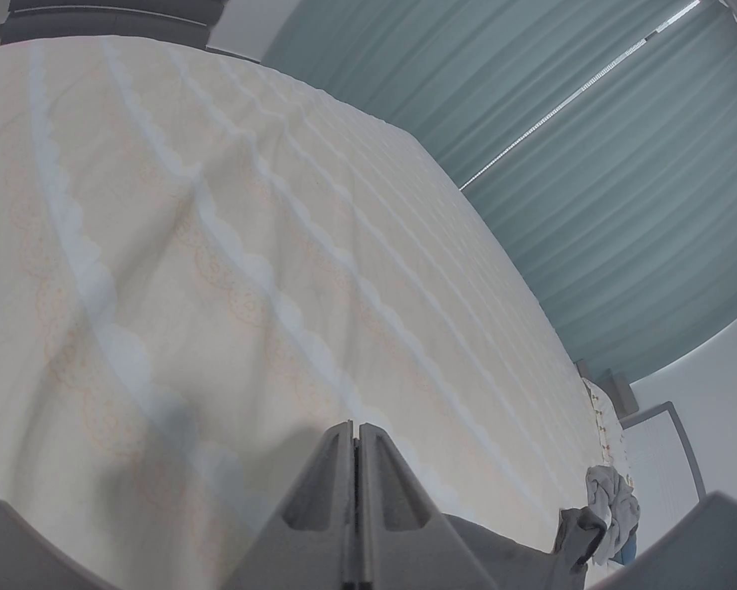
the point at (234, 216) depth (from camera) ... 5.7 inches
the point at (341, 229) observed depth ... 8.7 inches
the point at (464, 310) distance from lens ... 12.8 inches
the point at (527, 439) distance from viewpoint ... 11.1 inches
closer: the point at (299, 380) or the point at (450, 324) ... the point at (299, 380)
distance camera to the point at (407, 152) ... 27.5 inches
